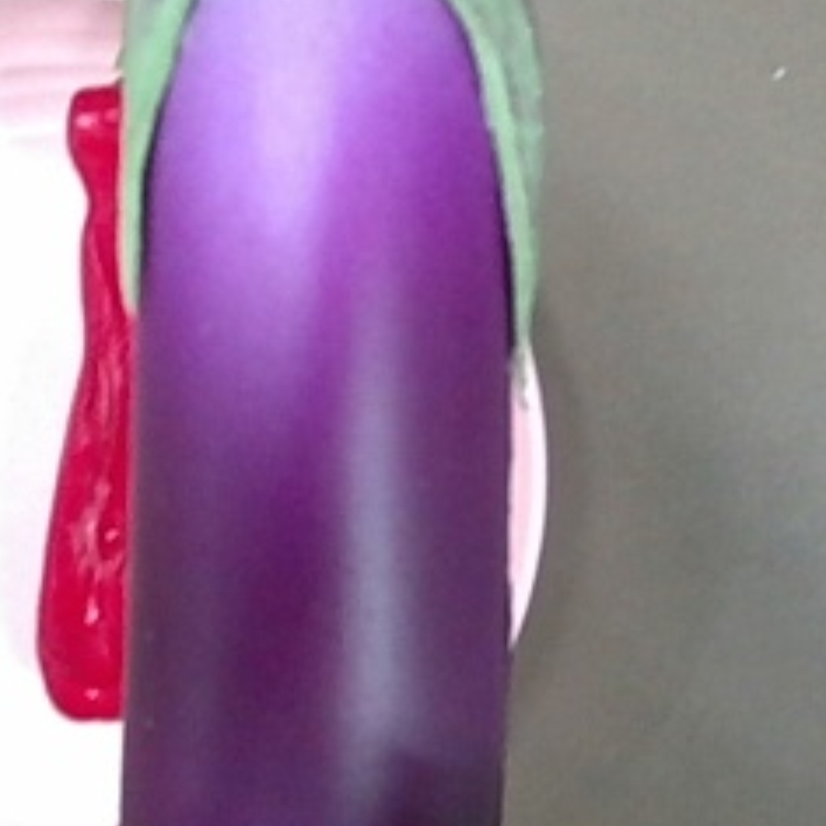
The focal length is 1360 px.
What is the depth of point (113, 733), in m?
0.299
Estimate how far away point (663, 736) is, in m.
0.311
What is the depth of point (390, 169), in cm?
10.8
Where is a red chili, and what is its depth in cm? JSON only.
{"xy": [85, 551], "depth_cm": 28.4}
